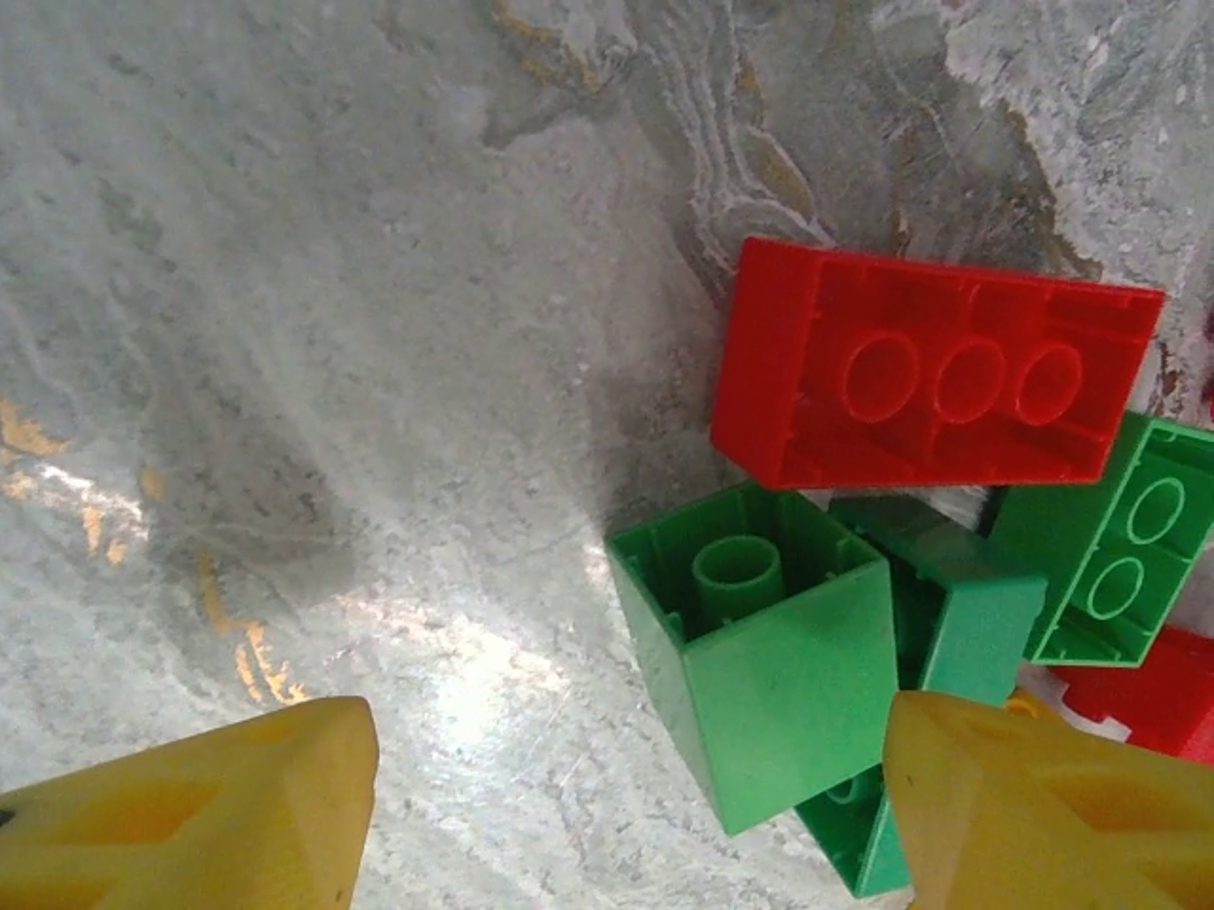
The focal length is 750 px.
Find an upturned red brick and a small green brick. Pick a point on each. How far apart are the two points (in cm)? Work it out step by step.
Upturned red brick: pixel (930, 385), depth: about 10.6 cm
Small green brick: pixel (769, 647), depth: about 9.9 cm
Offset in the image plane: about 4.3 cm
Depth offset = 10.6 - 9.9 = 0.7 cm
Distance = sqrt(offset in the image plane^2 + depth offset^2) = sqrt(4.3^2 + 0.7^2) = 4.4 cm
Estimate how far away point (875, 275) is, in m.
0.10
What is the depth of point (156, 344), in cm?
9.0
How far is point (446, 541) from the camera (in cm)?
11.3
